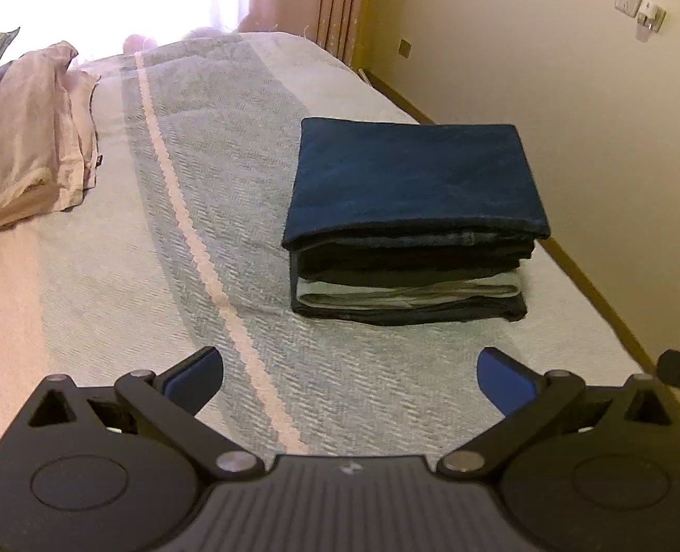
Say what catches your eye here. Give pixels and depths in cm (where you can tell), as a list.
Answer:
- crumpled pink sheet (33, 134)
- herringbone grey-and-pink striped cover (194, 250): 54.4 cm

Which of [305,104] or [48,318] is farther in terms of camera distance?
[305,104]

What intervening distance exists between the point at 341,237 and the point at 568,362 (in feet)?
1.23

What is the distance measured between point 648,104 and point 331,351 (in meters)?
1.25

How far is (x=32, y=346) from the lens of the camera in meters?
0.41

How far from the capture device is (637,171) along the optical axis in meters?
0.99

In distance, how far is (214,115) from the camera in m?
0.73

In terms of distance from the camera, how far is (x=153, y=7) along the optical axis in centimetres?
113.2

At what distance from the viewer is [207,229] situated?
0.57m

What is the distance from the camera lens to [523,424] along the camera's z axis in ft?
0.23

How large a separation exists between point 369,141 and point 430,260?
0.21 metres

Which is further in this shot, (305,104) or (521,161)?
(305,104)

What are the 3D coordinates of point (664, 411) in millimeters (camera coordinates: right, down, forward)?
(75, 32, 62)

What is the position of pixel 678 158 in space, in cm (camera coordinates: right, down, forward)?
(106.9, -37.6, 82.9)

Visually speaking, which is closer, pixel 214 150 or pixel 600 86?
pixel 214 150

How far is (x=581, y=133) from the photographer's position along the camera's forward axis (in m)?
1.13

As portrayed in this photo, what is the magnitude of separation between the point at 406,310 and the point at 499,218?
168 mm

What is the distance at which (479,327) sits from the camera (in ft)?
1.67
